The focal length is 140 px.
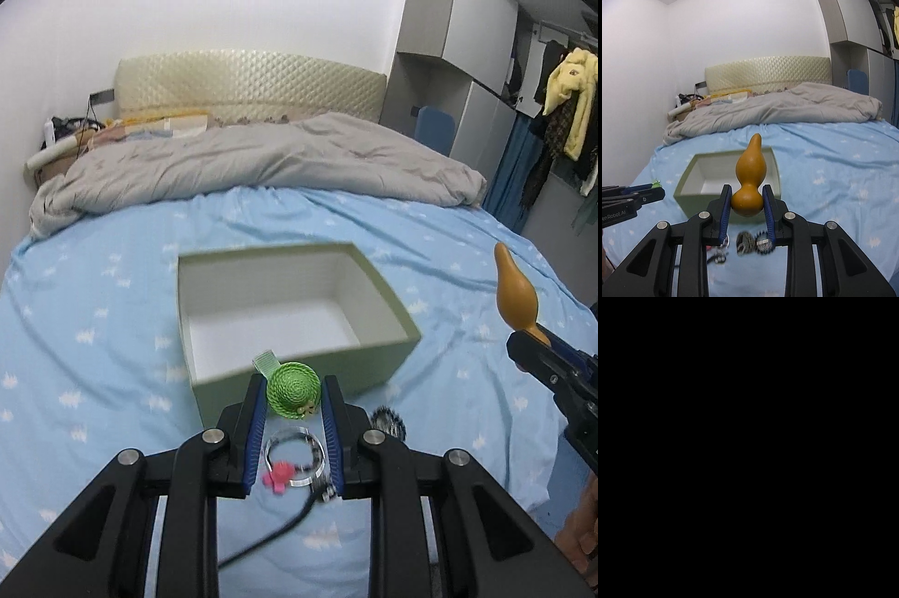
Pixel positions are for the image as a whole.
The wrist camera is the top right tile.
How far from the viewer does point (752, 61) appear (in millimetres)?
1582

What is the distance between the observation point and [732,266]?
21.3 cm

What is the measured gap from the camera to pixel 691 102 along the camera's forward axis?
5.307ft

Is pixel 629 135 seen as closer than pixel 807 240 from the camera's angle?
No

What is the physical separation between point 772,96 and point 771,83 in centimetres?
55.7

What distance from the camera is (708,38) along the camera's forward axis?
1.462 meters

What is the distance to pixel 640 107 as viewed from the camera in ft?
3.315

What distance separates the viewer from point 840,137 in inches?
23.30

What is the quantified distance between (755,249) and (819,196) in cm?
22.2

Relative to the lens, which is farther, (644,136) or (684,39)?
(684,39)

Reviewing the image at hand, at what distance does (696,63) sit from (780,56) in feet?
3.847

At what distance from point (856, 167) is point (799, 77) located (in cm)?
160.2

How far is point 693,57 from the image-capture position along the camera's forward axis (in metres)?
1.589

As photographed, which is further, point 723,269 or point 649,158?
point 649,158

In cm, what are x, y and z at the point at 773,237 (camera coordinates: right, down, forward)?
(1.3, 4.9, 6.5)

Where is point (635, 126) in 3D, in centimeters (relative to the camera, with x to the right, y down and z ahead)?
(-105.3, -21.6, 95.6)

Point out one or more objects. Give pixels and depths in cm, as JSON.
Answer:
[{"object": "headboard", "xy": [767, 73], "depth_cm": 164.0}, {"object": "gourd", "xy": [750, 178], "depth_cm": 11.7}]

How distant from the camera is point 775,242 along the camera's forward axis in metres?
0.064
